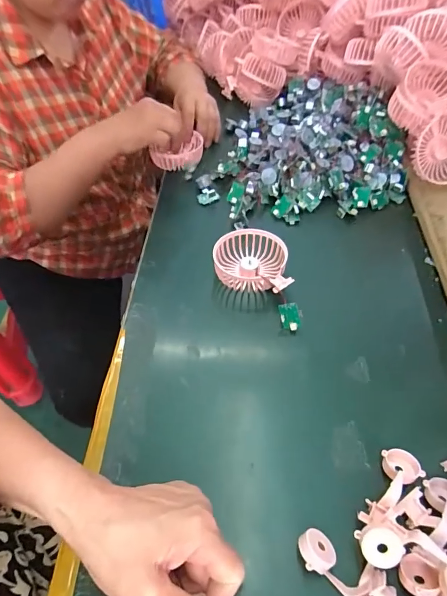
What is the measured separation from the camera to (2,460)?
25.6cm

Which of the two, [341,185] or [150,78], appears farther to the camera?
[150,78]

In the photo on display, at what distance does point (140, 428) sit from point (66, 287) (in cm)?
49.6

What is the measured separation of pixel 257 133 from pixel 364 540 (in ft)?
2.064

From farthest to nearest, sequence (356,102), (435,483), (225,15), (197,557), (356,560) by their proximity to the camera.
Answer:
(225,15) → (356,102) → (435,483) → (356,560) → (197,557)

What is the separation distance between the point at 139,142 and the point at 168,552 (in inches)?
20.99

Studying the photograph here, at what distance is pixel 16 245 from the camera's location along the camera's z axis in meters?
0.596

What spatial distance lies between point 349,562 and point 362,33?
2.498ft

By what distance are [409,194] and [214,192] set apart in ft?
0.923

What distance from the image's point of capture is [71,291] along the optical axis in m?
0.774

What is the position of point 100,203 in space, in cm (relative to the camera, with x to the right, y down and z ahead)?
(-23.5, -17.4, 76.1)

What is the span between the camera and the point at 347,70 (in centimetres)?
74.5

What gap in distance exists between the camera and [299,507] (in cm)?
30.5

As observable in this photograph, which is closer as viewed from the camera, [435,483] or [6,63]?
[435,483]

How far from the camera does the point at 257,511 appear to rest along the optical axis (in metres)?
0.306

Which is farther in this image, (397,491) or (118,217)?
(118,217)

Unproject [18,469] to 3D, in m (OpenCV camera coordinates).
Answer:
(-0.140, 0.118, 0.252)

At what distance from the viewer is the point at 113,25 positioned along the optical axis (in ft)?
2.552

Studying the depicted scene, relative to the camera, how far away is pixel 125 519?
0.762 ft

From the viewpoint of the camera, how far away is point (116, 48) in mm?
786

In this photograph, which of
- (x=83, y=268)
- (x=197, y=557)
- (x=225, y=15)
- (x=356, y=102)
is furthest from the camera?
(x=225, y=15)

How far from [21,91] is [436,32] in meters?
0.596

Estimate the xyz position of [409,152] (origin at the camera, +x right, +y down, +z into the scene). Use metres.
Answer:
(0.264, -0.203, 0.586)
